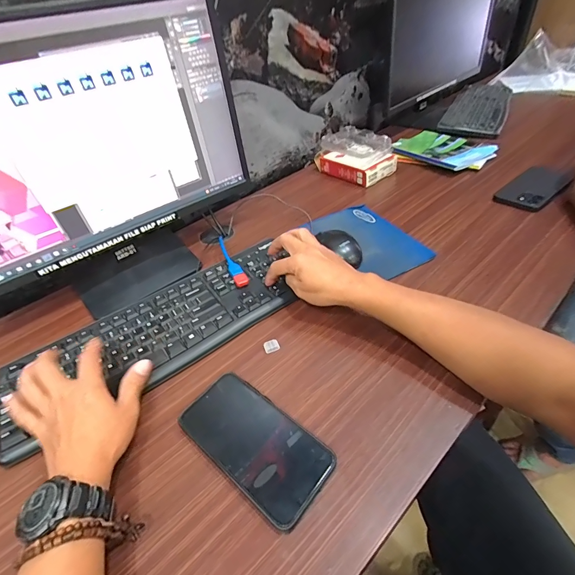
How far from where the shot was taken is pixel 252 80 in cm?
68.9

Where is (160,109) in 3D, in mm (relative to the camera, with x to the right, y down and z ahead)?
(-185, -259, 490)

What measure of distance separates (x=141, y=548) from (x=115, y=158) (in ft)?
1.54

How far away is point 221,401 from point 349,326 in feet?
0.62

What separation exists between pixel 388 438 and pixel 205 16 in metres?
0.59

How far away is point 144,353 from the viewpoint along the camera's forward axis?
429 millimetres

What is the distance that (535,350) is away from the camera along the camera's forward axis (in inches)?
12.14

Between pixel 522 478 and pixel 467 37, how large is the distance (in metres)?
1.21

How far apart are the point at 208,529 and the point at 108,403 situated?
15.5 cm

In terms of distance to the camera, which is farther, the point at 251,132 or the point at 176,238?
the point at 251,132

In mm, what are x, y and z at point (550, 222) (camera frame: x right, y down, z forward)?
(447, -111, 572)

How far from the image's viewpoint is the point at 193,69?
19.33 inches

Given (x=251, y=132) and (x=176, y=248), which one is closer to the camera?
(x=176, y=248)

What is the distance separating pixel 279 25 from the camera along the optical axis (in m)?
0.68

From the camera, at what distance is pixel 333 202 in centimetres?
78.2

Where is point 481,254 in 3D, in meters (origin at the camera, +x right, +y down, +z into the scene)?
(0.298, -0.051, 0.517)

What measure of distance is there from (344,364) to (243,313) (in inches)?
6.11

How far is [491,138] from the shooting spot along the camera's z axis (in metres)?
0.84

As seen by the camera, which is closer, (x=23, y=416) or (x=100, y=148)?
(x=23, y=416)

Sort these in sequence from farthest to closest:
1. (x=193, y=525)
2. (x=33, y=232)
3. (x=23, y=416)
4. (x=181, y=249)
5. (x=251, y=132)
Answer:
(x=251, y=132) > (x=181, y=249) > (x=33, y=232) > (x=23, y=416) > (x=193, y=525)

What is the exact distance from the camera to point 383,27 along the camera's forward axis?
2.708ft

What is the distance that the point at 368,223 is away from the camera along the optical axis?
625 mm

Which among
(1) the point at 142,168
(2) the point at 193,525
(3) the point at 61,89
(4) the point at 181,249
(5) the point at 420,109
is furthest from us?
(5) the point at 420,109
